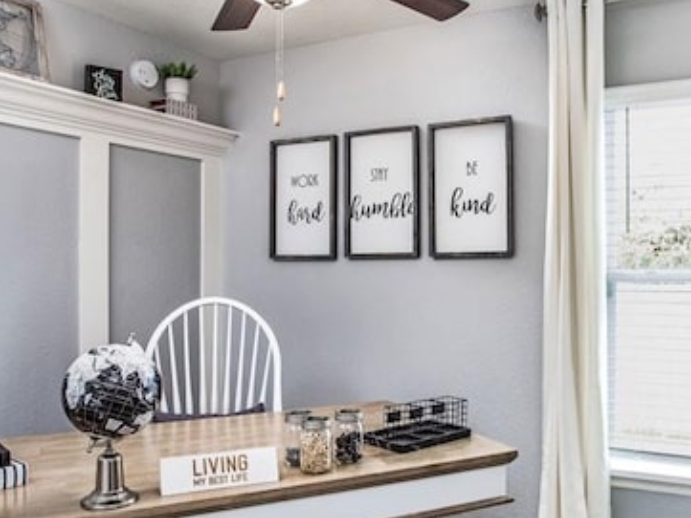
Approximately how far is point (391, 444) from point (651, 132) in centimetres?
179

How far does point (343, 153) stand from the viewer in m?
3.57

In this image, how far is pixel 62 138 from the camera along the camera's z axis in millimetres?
3166

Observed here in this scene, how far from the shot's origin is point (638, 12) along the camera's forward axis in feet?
9.29

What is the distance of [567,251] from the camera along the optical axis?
2784mm

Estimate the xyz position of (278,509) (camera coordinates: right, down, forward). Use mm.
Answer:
(-148, 561, 1554)

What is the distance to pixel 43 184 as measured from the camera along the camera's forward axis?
3.08m

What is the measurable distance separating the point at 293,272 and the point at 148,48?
1.29m

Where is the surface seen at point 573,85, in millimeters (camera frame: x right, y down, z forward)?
(916, -694, 2817)

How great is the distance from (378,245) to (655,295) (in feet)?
4.26

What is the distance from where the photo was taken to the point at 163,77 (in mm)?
3709

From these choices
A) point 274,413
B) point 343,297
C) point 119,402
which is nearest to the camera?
point 119,402

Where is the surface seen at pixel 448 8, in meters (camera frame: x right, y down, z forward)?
(0.31, -0.74, 2.14)

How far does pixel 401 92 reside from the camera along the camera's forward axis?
3417mm

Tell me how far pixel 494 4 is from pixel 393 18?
1.55 feet

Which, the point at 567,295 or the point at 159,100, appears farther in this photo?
the point at 159,100

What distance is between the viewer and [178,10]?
3352mm

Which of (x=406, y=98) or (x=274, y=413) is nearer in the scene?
(x=274, y=413)

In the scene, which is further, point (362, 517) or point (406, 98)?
point (406, 98)

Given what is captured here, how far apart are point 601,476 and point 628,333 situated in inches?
23.9

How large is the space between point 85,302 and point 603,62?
7.94ft

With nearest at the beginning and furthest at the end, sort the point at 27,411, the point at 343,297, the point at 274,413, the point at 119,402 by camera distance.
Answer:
the point at 119,402 → the point at 274,413 → the point at 27,411 → the point at 343,297

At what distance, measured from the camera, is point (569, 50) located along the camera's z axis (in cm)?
283
